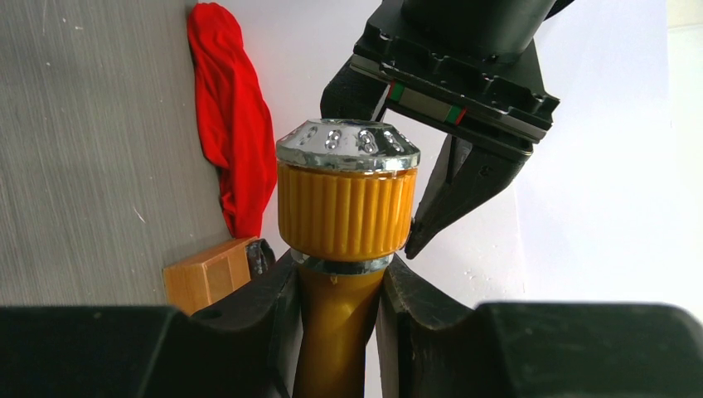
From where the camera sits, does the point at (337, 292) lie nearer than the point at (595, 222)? yes
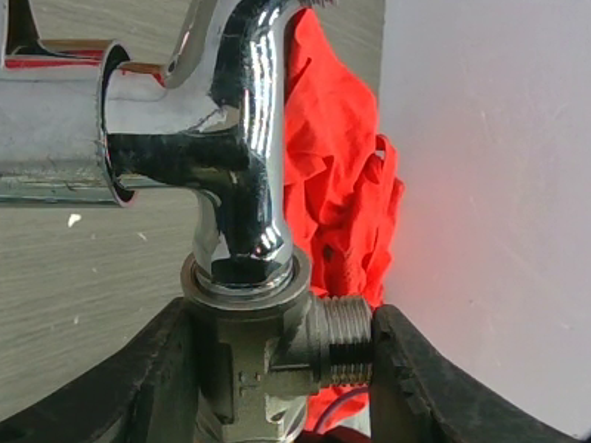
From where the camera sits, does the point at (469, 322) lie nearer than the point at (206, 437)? no
